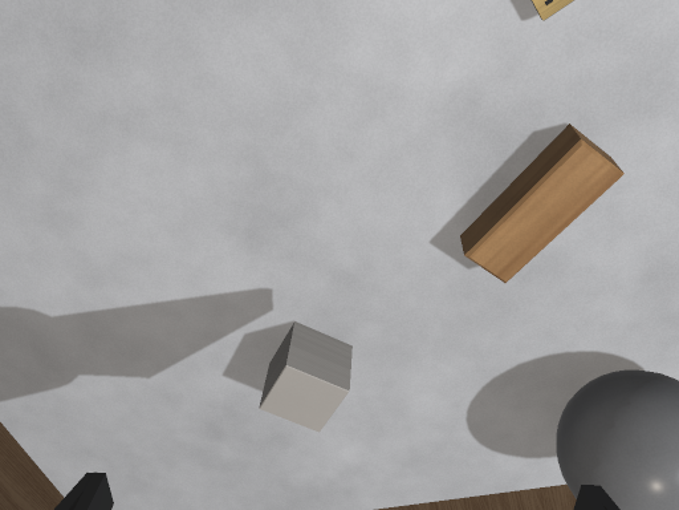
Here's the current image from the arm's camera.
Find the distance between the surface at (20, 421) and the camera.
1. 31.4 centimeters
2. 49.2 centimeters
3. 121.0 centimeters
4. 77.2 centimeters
1.
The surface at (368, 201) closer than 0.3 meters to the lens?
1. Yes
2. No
1.
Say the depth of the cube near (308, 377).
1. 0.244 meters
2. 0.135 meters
1.
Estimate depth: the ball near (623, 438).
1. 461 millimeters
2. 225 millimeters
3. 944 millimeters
2.
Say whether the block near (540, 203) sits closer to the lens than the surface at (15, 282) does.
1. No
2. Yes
2.
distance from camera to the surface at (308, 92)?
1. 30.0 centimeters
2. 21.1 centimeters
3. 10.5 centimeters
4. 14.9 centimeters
2.
